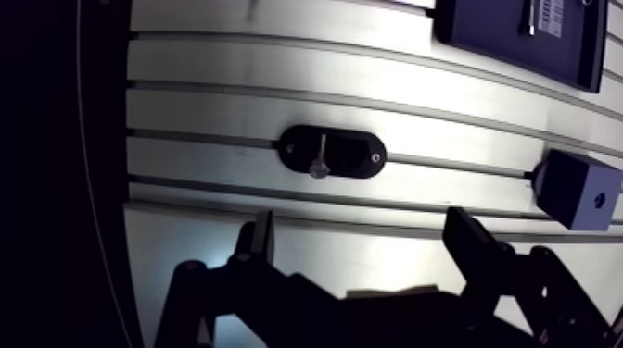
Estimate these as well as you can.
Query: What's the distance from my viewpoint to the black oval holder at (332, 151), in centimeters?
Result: 33.2 cm
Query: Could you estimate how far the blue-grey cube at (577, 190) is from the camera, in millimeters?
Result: 291 mm
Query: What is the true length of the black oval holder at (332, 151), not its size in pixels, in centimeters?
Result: 11.2 cm
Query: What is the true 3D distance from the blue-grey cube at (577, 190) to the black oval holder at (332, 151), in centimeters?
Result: 26.9 cm
